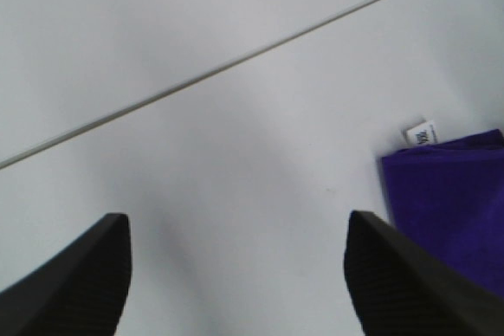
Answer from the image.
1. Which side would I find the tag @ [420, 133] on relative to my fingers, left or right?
Right
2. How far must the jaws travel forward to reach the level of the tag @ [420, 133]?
Approximately 0.234 metres
